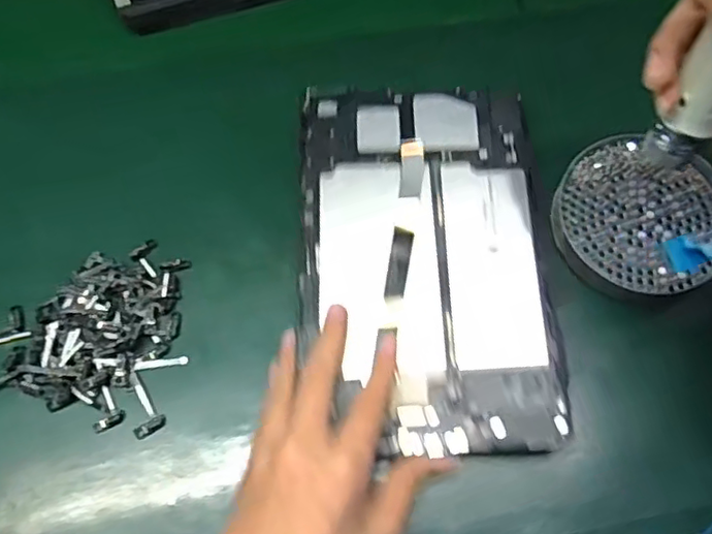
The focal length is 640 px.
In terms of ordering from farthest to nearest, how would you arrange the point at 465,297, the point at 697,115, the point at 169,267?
the point at 169,267 > the point at 465,297 > the point at 697,115

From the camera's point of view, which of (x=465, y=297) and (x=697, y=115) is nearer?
(x=697, y=115)

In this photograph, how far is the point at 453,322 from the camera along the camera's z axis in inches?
14.72

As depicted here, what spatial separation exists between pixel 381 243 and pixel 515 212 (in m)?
0.087

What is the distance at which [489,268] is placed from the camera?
0.388 meters

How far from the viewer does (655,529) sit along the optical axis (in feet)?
1.122

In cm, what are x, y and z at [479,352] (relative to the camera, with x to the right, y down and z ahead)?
(7.2, 5.0, 36.3)

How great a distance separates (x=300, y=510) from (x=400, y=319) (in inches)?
5.00

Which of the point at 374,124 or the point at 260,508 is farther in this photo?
the point at 374,124

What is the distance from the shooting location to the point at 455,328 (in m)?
0.372

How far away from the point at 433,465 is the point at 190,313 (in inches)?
7.02

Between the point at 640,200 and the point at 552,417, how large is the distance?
167 millimetres

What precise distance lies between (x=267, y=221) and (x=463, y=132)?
143 millimetres

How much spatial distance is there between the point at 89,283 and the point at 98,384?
0.211 feet

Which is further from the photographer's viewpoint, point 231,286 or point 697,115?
point 231,286

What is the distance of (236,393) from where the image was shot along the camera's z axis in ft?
1.274

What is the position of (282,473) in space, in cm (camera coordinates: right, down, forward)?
(-3.5, 10.0, 30.7)

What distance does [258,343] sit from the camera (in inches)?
15.73

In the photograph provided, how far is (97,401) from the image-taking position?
0.388 meters

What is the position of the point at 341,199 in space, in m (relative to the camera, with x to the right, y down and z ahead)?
(-0.009, -0.042, 0.410)

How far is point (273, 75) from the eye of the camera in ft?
1.587

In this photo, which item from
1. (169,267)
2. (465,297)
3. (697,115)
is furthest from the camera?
(169,267)

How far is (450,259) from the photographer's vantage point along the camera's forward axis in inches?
15.47
